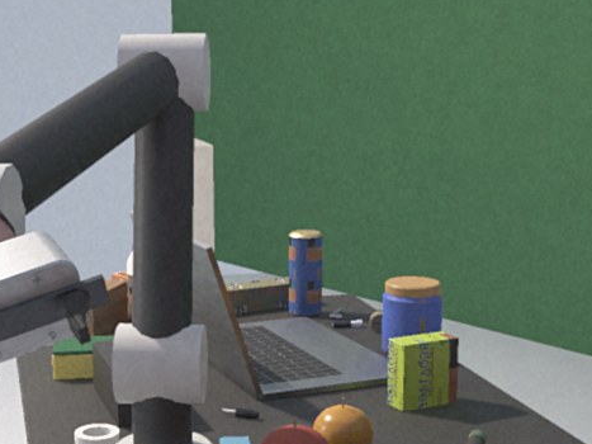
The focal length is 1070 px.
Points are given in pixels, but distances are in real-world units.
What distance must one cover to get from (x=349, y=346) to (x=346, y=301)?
0.327 meters

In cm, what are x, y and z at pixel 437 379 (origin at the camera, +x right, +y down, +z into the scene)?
(16.8, 18.8, 128.8)

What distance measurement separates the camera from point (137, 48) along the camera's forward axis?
1.040 meters

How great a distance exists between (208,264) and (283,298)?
52.8cm

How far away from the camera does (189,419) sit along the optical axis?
1.042 m

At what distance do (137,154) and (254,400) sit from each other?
15.73 inches

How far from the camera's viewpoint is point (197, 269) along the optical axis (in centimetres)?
131.4

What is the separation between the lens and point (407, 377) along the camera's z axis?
4.157 feet

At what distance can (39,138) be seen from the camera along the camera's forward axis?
0.841 metres

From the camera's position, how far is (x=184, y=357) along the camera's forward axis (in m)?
1.006

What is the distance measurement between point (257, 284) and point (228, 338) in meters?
0.459

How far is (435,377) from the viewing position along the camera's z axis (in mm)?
1286

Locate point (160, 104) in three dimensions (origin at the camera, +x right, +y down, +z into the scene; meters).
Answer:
(-0.128, -0.111, 1.007)

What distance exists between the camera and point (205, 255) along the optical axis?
1252 millimetres

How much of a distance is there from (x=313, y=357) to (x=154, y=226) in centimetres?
48.4

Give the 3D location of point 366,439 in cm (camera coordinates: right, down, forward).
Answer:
(7.2, 22.1, 109.3)

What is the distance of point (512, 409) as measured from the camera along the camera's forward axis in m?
1.287
